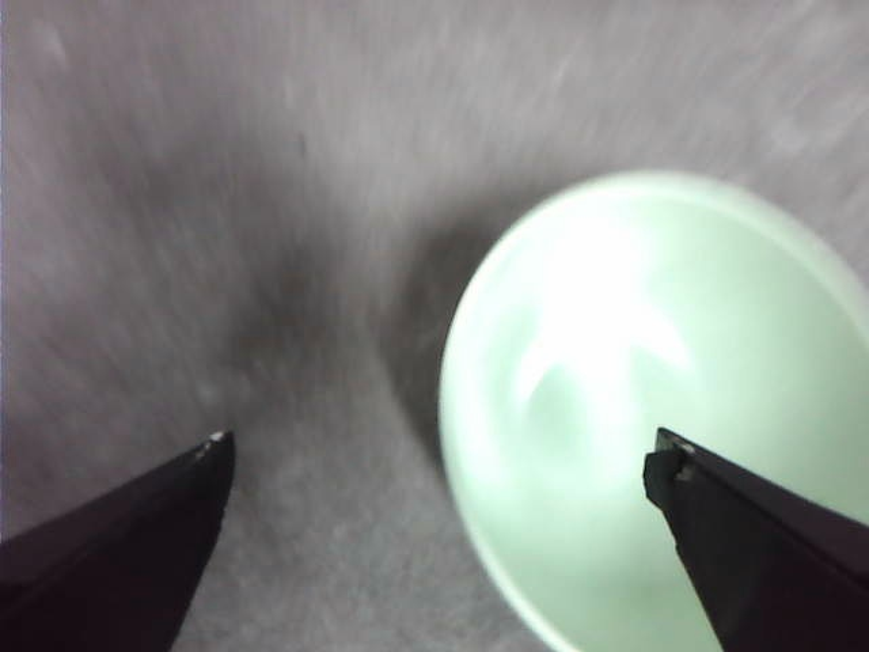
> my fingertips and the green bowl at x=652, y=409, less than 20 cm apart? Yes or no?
Yes.
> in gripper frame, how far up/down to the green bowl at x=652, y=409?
Down by 4.1 cm.
